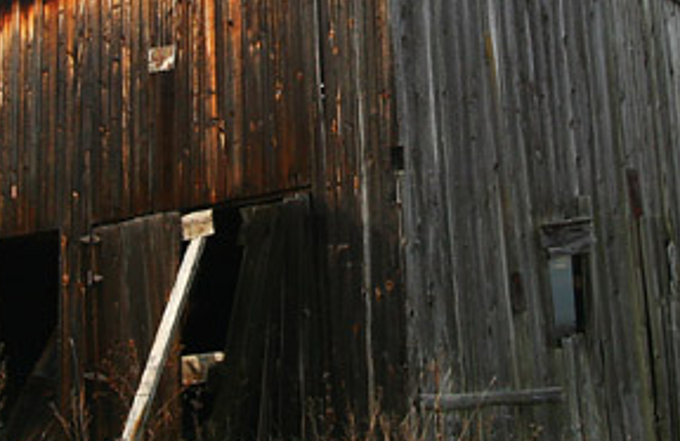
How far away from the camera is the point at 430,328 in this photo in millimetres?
9072

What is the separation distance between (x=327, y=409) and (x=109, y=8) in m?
5.40

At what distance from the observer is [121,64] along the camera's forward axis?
11.6 metres

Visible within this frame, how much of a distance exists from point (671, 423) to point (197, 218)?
5545 millimetres

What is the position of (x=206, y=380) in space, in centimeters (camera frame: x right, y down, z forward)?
(-127, 152, 1019)

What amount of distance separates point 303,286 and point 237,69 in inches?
92.5

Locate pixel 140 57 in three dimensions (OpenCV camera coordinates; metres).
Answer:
(-2.16, -1.76, 11.38)

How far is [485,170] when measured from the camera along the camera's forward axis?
10095 mm

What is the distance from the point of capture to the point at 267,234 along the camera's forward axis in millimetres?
9832

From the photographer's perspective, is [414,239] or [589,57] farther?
[589,57]

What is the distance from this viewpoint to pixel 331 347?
9.34 meters

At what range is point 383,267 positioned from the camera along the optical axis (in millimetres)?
9088

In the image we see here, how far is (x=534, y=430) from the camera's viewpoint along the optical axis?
32.4 ft

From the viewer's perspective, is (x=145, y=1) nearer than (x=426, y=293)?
No

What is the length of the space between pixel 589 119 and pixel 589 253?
4.93 feet

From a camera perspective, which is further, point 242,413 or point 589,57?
point 589,57

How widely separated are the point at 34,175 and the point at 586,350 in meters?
6.49

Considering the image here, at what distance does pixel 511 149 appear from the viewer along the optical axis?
34.4 ft

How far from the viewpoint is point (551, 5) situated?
11.4 m

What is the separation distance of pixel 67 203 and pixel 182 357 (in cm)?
277

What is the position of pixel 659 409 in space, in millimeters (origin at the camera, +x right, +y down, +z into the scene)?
(3305, 1953, 11831)
